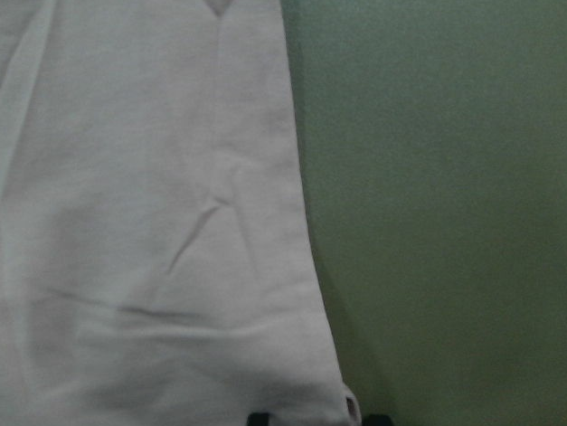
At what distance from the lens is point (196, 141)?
148mm

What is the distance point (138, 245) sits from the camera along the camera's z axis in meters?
0.15

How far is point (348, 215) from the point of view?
150mm

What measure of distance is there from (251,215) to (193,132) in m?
0.04

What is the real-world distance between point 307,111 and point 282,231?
0.04 metres

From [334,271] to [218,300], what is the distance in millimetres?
43

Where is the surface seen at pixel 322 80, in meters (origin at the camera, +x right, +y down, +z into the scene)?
(0.014, -0.047, 0.148)

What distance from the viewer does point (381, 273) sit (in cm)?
15.0

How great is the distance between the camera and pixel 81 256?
0.15m

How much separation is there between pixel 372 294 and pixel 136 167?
3.77 inches

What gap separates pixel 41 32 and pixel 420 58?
5.23 inches

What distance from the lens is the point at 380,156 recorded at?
148 millimetres

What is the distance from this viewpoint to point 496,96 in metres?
0.15

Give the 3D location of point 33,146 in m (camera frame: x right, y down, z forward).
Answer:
(-0.088, -0.023, 0.147)

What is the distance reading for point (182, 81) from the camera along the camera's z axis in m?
0.15

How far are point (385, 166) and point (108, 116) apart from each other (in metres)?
0.10

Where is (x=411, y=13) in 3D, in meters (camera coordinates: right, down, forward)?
(0.045, -0.070, 0.146)

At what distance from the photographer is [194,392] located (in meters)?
0.15
